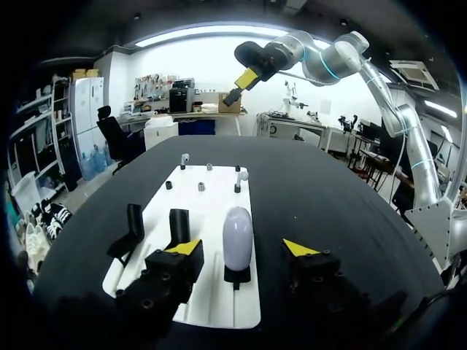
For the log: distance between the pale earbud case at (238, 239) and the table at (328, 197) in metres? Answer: 0.238 m
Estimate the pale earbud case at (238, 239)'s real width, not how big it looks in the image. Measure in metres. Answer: 0.022 m
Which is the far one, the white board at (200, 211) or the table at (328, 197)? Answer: The table
